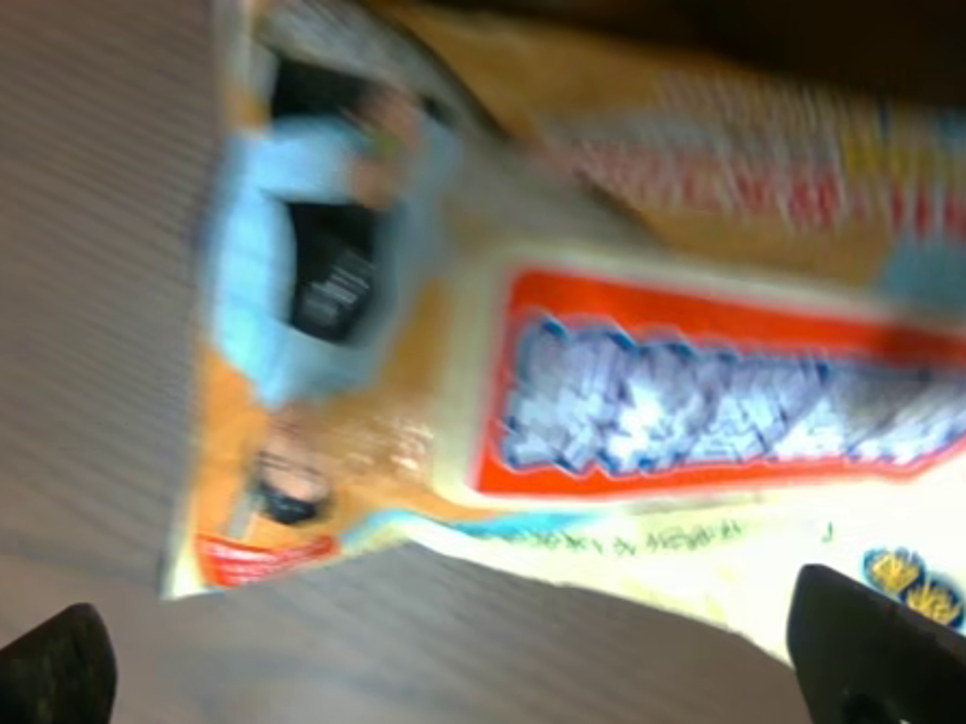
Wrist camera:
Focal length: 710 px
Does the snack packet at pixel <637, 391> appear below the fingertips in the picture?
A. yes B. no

B

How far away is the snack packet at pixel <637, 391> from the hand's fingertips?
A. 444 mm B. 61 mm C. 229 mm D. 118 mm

B

